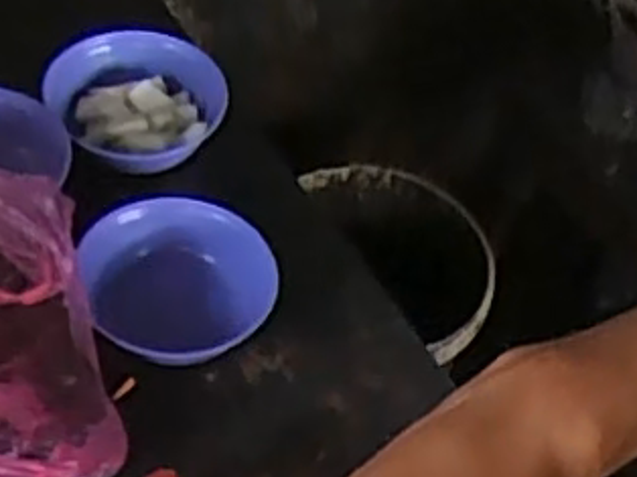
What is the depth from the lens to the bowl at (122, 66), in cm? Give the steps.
Edges: (42, 101), (230, 101)
Physical size across the line of sight: about 15.3 cm
Size in the image = 230 - 42 = 188 px
Focal length: about 1140 px
Distance from the camera = focal length * physical size / size in the image = 1140 * 15.3 / 188 = 92.8 cm
